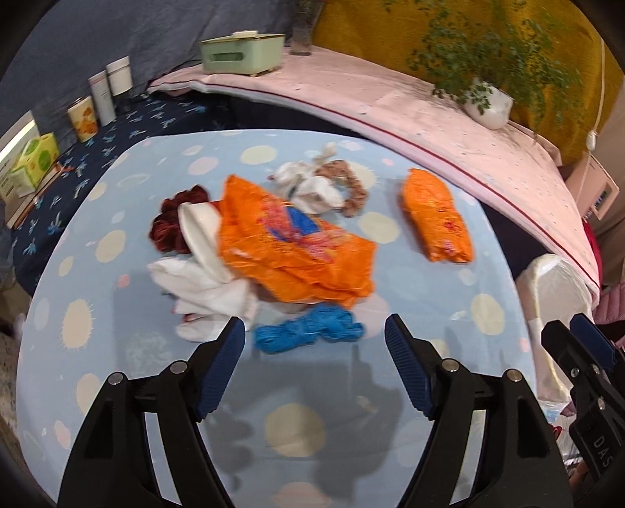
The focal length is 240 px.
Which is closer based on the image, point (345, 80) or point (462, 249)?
point (462, 249)

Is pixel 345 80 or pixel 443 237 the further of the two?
pixel 345 80

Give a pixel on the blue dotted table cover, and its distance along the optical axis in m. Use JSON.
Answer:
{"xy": [429, 296], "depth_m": 0.215}

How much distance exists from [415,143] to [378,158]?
7.1 cm

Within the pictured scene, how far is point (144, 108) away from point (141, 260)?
0.66 meters

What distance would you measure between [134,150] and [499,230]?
2.364ft

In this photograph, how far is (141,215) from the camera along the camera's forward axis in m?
0.25

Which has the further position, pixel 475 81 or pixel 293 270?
pixel 475 81

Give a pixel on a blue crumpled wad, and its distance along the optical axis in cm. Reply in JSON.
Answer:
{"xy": [308, 332], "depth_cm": 17.0}

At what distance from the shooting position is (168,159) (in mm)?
318

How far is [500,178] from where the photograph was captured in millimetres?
318

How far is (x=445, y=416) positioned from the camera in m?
0.05

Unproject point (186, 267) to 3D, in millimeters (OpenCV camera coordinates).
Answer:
(-108, 12, 184)

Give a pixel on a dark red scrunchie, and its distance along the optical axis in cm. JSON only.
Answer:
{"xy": [168, 226], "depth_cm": 20.6}

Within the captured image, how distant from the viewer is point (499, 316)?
20.5cm

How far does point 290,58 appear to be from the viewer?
66.8 cm

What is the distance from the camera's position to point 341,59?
72.3cm

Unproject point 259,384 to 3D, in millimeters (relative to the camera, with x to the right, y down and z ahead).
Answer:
(-41, 100, 161)

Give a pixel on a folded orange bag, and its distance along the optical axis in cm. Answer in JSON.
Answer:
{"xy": [436, 215], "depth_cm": 24.8}

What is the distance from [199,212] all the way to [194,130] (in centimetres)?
48.9

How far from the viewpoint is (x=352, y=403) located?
0.16 m

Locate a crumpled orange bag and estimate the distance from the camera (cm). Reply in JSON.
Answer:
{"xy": [289, 250], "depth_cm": 18.4}
